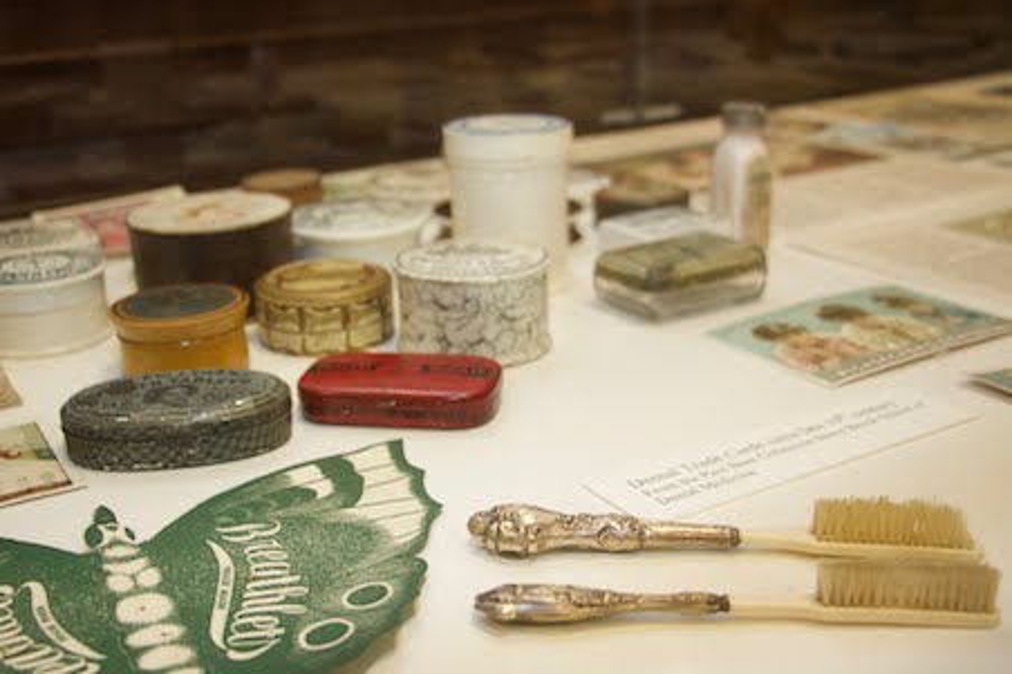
<question>Could you tell me how far apart the ivory colored container near (511, 182) and the round tin with dark lid near (175, 419) really are (cm)? Roughly is fine. Tell me briefly.</question>
<answer>Straight line: 21 centimeters.</answer>
<question>Judging by the image, how wide do you think the ivory colored container near (511, 182) is (cm)? Roughly is fine. Tell me briefly.</question>
<answer>Roughly 6 centimeters.</answer>
<question>Please identify which of the round tin with dark lid near (175, 419) and the ivory colored container near (511, 182) is nearest the camera. Tell me briefly.</question>
<answer>The round tin with dark lid, by the look of it.</answer>
<question>In the real world, how long is the round tin with dark lid near (175, 419) (cm)? Roughly is fine. Tell me briefly.</question>
<answer>Around 8 centimeters long.</answer>
<question>What's the depth of the red rectangular tin near (401, 390) in this frame (cm)? Roughly is fine. Tell me briefly.</question>
<answer>Depth: 66 centimeters.</answer>
